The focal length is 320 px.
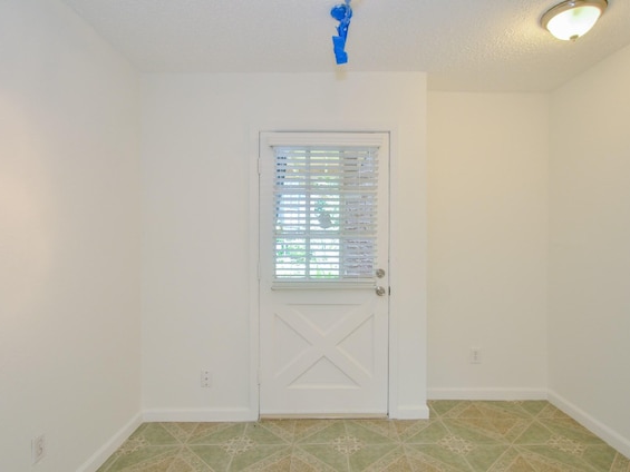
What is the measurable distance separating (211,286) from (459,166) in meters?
2.18

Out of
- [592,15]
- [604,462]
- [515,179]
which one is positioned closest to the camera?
[592,15]

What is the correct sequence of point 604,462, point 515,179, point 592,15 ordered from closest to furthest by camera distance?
point 592,15
point 604,462
point 515,179

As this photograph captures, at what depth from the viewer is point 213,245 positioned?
238 centimetres

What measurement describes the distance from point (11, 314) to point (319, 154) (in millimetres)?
1840

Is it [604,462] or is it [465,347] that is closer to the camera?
[604,462]

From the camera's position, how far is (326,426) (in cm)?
225

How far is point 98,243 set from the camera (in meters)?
1.96

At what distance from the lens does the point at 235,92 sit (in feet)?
7.78

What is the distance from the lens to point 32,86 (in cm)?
152

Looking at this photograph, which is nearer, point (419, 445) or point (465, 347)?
point (419, 445)

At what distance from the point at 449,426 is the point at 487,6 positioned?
8.49 feet

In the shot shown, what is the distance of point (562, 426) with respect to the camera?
2210mm

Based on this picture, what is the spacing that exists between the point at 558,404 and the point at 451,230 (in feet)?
5.16

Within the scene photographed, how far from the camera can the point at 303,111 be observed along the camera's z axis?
235 cm

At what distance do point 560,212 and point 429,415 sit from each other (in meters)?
1.87

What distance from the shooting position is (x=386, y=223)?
7.67 ft

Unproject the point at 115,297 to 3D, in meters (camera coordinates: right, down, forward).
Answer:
(-1.27, 0.39, 2.11)

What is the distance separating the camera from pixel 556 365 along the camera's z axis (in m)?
2.50

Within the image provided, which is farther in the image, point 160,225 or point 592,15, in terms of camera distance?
point 160,225

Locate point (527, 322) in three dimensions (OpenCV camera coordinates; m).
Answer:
(1.76, 0.71, 2.61)

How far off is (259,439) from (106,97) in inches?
93.7

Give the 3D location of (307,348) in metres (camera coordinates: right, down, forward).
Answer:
(-0.05, 0.83, 2.37)
